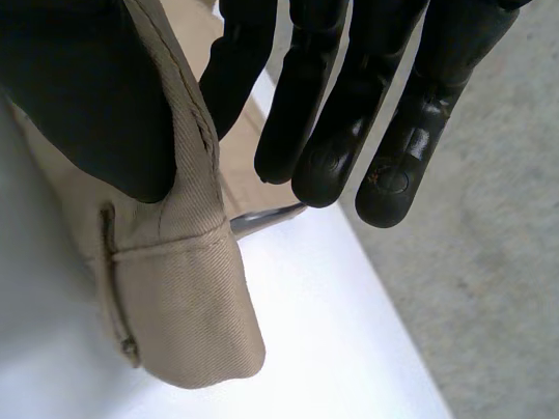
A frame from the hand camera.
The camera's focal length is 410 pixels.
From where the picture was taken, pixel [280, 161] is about 13.7 cm away.
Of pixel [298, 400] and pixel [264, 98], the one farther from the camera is pixel [264, 98].
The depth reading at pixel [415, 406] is 50.2 cm.
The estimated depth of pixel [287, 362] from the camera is 29.5 cm.
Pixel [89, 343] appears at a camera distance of 16.9 cm.
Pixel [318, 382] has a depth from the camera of 32.0 cm.
